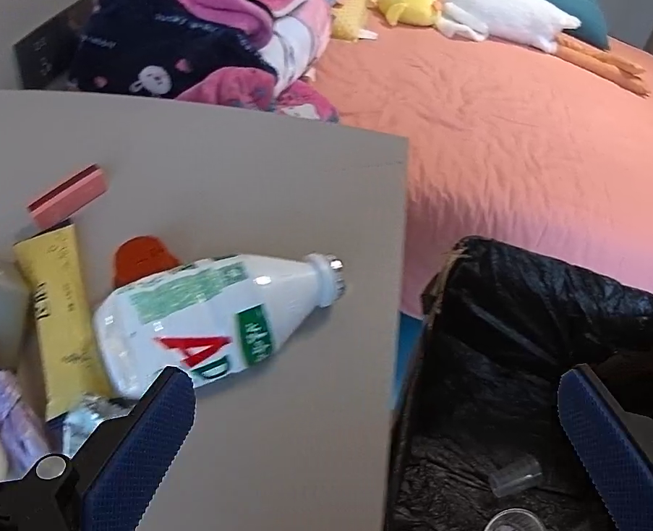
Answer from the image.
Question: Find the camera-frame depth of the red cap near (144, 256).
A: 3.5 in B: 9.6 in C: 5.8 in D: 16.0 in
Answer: B: 9.6 in

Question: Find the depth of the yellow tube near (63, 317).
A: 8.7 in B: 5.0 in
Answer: A: 8.7 in

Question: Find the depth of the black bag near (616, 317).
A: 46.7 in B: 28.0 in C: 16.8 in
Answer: C: 16.8 in

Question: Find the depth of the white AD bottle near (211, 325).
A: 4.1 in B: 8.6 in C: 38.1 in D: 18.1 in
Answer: B: 8.6 in

